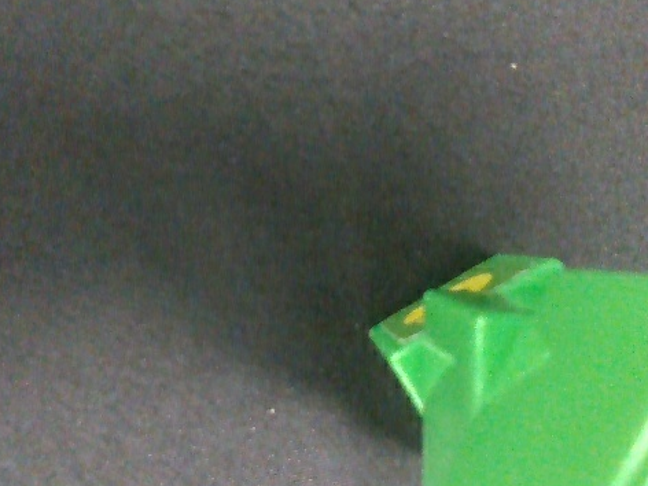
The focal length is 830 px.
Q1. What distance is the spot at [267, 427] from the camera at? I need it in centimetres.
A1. about 16.8cm

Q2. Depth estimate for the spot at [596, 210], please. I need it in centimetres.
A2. about 16.7cm

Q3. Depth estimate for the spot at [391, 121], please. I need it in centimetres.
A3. about 16.8cm

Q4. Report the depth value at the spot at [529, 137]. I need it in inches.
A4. about 6.6in

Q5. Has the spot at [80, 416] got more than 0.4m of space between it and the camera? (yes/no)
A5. no

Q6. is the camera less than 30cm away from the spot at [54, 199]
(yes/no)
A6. yes

